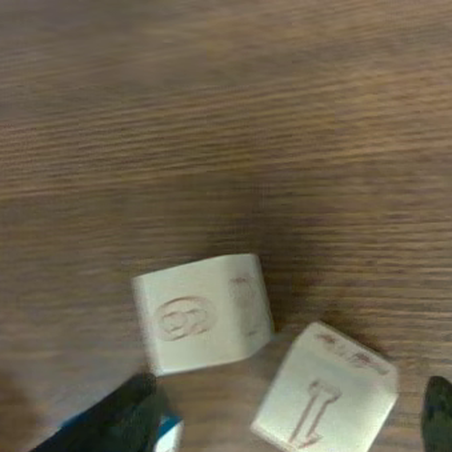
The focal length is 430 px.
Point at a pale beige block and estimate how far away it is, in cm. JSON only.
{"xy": [328, 402], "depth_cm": 11.8}
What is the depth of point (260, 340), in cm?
14.0
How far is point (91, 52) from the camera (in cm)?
17.6
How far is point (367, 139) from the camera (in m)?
0.149
